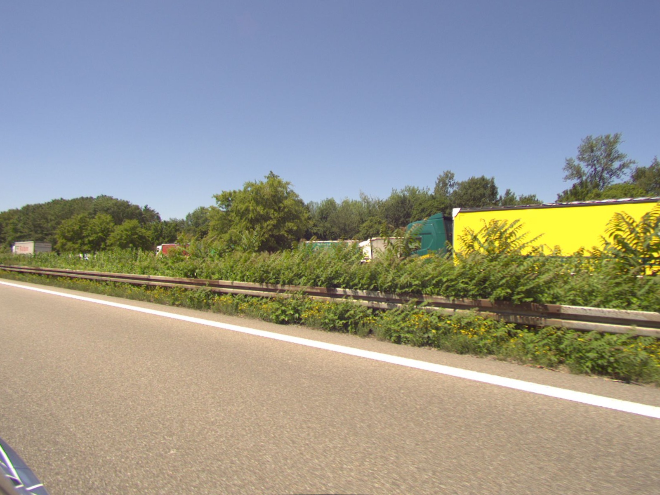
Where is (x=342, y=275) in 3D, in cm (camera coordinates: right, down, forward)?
(24, 54, 824)

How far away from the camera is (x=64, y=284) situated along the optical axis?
18020mm

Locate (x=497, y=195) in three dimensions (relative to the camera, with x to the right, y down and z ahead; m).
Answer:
(31.94, -9.71, 78.69)

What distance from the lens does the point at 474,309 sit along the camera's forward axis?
6.36 meters

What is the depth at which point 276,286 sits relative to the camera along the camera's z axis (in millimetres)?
9198

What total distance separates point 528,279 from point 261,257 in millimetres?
7224

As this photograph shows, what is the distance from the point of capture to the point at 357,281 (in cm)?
803

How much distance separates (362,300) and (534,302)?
9.84 ft

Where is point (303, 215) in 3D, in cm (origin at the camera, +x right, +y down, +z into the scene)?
(-311, -371, 4880)

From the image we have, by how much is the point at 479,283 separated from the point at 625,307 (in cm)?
186

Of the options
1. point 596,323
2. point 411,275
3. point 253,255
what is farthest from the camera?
point 253,255

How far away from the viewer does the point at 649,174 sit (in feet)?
158

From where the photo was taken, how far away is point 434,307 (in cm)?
675

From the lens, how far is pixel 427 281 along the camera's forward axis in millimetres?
7010

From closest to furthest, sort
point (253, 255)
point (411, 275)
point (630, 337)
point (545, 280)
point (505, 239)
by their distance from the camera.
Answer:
point (630, 337), point (545, 280), point (505, 239), point (411, 275), point (253, 255)

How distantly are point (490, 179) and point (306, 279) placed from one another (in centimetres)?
7451

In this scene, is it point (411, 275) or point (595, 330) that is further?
point (411, 275)

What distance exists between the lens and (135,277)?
45.5ft

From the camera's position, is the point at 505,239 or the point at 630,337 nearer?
the point at 630,337

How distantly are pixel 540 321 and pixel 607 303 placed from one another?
2.70 ft

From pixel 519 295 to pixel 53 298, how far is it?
14.1 m

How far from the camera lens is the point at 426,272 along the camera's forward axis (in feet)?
24.2
